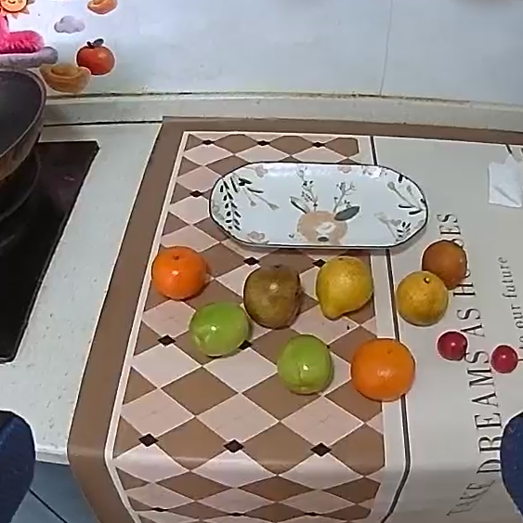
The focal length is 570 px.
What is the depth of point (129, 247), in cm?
70.3
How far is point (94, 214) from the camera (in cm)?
74.9
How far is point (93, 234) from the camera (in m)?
0.721
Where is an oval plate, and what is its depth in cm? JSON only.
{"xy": [272, 204], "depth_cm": 74.4}
